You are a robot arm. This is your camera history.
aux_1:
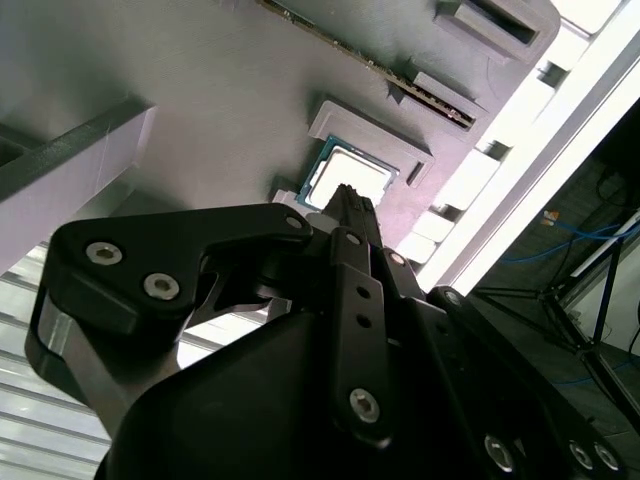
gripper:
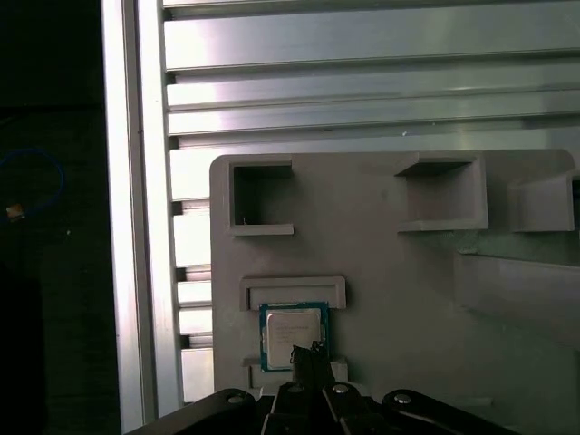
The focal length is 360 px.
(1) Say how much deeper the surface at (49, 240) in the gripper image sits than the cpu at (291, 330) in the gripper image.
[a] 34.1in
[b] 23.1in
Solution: [a]
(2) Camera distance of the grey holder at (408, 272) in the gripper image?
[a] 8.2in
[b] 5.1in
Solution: [a]
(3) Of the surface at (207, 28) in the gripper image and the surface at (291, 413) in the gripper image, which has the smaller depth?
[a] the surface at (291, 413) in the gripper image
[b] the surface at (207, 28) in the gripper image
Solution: [a]
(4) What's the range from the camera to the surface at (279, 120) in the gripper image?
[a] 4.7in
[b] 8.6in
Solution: [b]
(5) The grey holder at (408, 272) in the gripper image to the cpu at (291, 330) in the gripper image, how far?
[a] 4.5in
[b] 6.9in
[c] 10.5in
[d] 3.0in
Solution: [d]
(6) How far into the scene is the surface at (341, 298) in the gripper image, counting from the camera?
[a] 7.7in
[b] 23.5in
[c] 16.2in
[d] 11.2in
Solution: [a]
